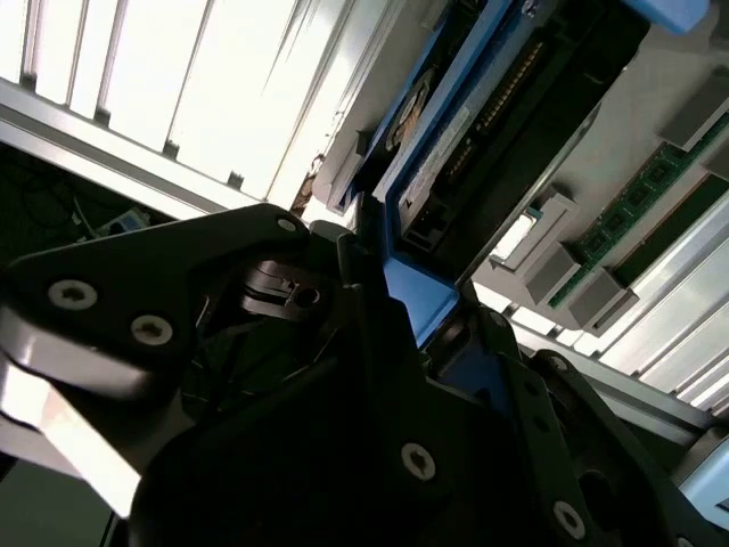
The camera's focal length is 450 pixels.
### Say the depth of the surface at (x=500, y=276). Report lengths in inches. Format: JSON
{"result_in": 11.1}

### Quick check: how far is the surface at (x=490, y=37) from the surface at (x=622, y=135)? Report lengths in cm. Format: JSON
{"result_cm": 15.7}

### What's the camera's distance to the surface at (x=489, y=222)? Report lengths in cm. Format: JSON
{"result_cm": 12.0}

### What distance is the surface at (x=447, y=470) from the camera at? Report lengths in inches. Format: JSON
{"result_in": 2.6}

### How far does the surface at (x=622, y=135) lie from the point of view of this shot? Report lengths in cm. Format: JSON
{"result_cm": 24.0}

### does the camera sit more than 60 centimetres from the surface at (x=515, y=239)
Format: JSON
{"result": false}

